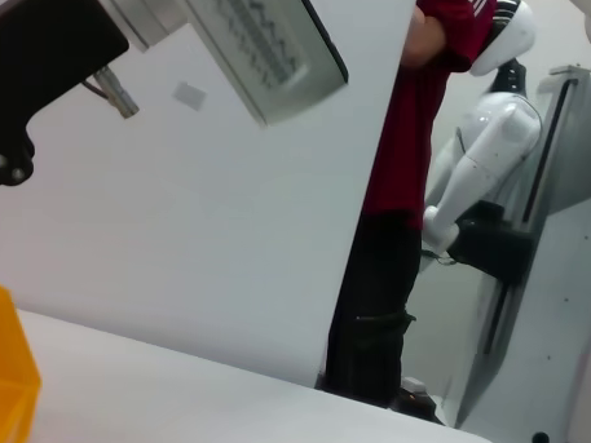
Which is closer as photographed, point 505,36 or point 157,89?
point 157,89

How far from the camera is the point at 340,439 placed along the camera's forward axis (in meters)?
0.716

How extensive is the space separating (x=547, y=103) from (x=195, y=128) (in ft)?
4.687

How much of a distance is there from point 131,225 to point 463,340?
5.042 feet

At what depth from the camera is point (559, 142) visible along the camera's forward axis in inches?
77.15

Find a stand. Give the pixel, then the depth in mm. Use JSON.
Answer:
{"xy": [506, 196], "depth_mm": 2024}

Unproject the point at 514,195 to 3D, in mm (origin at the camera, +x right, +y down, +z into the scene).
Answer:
(560, -67, 2019)

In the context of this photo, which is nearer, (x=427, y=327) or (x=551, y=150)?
(x=551, y=150)

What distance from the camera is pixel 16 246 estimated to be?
0.843 meters

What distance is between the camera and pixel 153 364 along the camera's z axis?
0.779 m

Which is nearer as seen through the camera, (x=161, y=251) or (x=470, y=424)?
(x=161, y=251)

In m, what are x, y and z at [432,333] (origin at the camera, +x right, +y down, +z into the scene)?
(0.402, 0.330, 2.310)

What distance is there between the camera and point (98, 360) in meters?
0.759

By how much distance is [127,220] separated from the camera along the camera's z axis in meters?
0.839

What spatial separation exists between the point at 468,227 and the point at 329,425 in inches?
52.77

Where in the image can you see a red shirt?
(429, 93)

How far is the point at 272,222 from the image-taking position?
2.742 ft

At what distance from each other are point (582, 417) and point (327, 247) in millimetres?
2571

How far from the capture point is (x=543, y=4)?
8.723 ft
